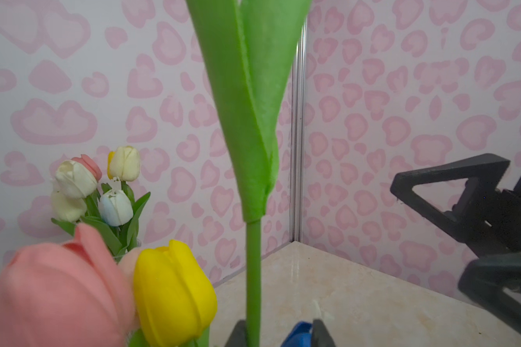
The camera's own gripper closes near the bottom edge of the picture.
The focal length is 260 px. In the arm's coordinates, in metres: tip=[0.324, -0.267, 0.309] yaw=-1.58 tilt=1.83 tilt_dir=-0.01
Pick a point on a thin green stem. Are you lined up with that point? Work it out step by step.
Thin green stem: at (254, 226)
Spot straight below the gripper: (275, 335)
Offset right in the image ≈ -0.007 m
Offset up in the image ≈ -0.003 m
Image right, in the arm's axes = (cos(yaw), sin(yaw)) = (cos(-1.58), sin(-1.58)) = (-0.009, -1.000)
Image up, in the arm's axes = (-sin(yaw), cos(yaw)) = (1.000, -0.009)
Move = offset right × image right + offset up × image up = -0.007 × (-0.009, -1.000) + (-0.003) × (1.000, -0.009) = (-0.003, 0.007) m
Goal = tip + move = (0.324, -0.267) + (-0.003, 0.007) = (0.321, -0.260) m
Length of the move = √((-0.003)² + 0.007²) = 0.008 m
Lined up (within 0.02 m)? 0.008 < 0.02, so yes
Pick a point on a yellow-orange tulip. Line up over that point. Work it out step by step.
Yellow-orange tulip: at (174, 290)
Spot straight below the gripper: (275, 335)
Offset right in the image ≈ -0.045 m
Offset up in the image ≈ 0.024 m
Image right, in the arm's axes = (cos(yaw), sin(yaw)) = (cos(-1.58), sin(-1.58)) = (-0.009, -1.000)
Image up, in the arm's axes = (-sin(yaw), cos(yaw)) = (1.000, -0.009)
Move = offset right × image right + offset up × image up = -0.045 × (-0.009, -1.000) + 0.024 × (1.000, -0.009) = (0.024, 0.045) m
Goal = tip + move = (0.324, -0.267) + (0.024, 0.045) = (0.348, -0.222) m
Length of the move = √(0.024² + 0.045²) = 0.051 m
Already lined up (within 0.02 m)? 0.051 ≥ 0.02, so no
